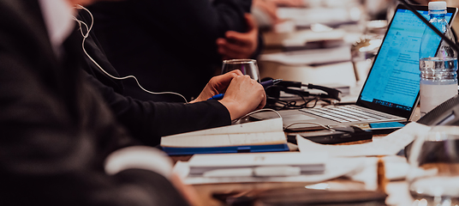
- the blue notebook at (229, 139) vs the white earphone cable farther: white earphone cable
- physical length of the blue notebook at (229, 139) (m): 0.19
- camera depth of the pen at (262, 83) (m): 1.32
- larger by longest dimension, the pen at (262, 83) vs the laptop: laptop
